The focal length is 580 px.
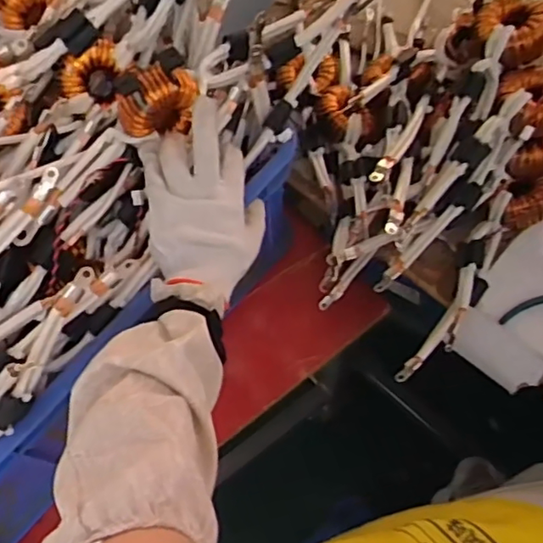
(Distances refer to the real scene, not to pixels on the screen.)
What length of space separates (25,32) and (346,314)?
0.46 m

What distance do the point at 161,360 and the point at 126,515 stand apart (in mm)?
122

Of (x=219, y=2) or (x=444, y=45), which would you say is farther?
(x=444, y=45)

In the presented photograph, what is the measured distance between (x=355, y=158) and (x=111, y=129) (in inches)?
11.14

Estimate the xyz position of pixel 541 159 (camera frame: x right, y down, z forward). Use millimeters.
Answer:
(297, -120, 651)

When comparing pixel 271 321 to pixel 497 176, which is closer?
pixel 497 176

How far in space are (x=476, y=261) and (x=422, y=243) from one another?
0.07m

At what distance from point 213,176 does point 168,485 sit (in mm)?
306

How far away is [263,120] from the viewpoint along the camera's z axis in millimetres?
601

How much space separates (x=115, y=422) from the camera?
1.090 ft

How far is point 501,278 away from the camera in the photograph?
0.65 m

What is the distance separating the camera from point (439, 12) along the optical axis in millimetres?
854

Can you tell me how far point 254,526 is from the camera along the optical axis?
1882mm

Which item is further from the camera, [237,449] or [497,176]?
[237,449]

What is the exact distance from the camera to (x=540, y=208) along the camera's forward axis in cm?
66.2

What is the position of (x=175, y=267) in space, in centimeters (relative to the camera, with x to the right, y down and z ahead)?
(-8.5, -0.2, 51.4)

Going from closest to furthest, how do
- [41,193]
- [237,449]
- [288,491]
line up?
[41,193] → [237,449] → [288,491]

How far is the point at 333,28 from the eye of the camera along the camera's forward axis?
1.966ft

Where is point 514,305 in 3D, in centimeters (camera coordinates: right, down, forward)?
(26.9, 4.0, 63.8)

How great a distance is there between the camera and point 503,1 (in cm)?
66.7

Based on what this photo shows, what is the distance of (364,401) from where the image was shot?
1.42m

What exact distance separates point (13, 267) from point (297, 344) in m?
0.34

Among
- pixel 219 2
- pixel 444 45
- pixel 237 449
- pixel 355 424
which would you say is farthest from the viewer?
pixel 355 424
